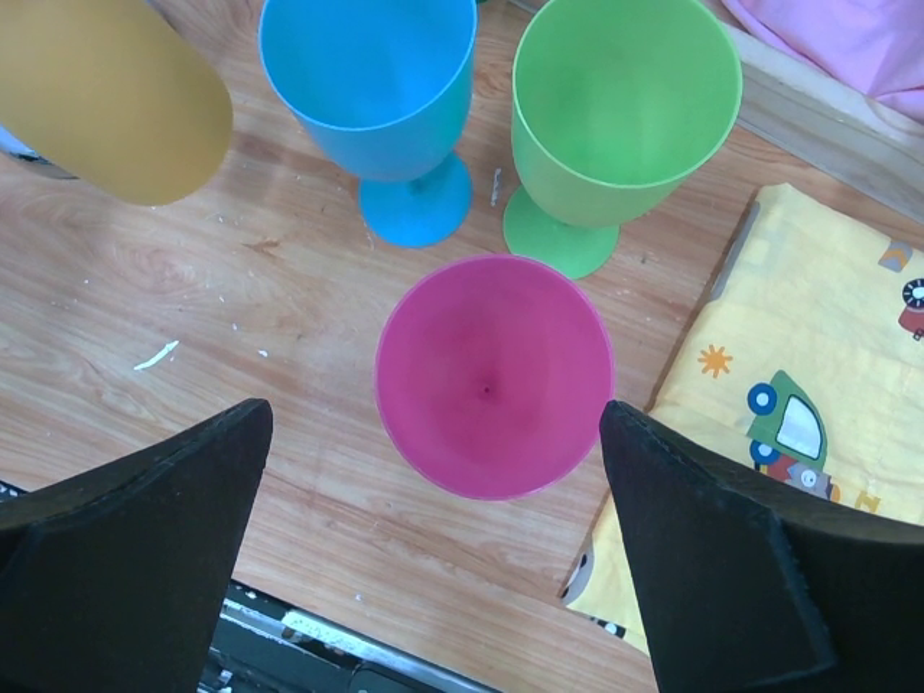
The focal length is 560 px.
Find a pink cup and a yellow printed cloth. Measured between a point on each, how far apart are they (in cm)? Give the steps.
Pink cup: pixel (495, 368), depth ~ 28.8 cm
Yellow printed cloth: pixel (797, 374), depth ~ 33.4 cm
Gap across the image ~ 18.4 cm
Depth gap = 33.4 - 28.8 = 4.6 cm
Distance = sqrt(gap across the image**2 + depth gap**2) = sqrt(18.4**2 + 4.6**2) = 19.0 cm
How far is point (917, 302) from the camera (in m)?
0.340
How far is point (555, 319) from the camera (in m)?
0.219
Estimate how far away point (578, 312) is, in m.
0.202
